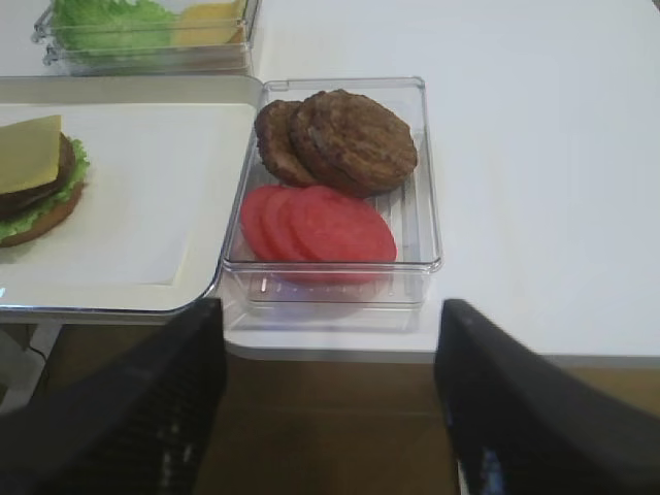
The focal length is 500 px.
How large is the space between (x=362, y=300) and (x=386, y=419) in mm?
867

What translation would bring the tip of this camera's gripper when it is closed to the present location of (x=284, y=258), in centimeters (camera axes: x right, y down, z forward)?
(-3.0, -0.9, 18.7)

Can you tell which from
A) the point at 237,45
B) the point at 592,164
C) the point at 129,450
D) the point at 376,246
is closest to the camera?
the point at 129,450

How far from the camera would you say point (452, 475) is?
3.393 ft

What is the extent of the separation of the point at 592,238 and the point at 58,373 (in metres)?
1.228

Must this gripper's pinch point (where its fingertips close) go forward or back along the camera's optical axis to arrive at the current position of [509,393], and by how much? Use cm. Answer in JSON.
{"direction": "back", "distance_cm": 4.3}

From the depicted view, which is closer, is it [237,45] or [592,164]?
[592,164]

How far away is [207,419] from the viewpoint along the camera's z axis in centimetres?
10.9

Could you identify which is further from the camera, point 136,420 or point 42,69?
point 42,69

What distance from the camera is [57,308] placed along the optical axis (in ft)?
1.080

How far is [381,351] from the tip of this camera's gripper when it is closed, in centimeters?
20.3

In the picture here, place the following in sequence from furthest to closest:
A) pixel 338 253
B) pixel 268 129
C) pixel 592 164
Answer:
pixel 592 164, pixel 268 129, pixel 338 253

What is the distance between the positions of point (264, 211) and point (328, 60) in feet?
0.856

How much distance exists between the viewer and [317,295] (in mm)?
331

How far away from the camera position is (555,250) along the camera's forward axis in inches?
14.15

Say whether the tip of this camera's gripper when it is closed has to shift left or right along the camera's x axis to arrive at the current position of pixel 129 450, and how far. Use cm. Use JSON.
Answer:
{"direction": "left", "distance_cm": 2.7}

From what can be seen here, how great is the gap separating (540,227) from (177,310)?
262 mm

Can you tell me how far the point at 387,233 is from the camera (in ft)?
1.181

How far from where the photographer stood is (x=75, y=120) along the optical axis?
1.573 feet

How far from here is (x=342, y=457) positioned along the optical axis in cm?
106.7

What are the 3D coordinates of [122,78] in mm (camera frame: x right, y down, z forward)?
(-199, -144, 478)

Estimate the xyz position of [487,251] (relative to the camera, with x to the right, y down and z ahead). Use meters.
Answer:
(0.111, 0.014, 0.361)

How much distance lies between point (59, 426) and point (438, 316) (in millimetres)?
287

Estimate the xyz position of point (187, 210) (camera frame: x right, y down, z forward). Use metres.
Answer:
(-0.115, -0.017, 0.397)

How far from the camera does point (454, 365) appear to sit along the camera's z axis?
4.26 inches

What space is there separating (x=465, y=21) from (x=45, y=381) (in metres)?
1.184

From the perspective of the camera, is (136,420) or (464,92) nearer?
(136,420)
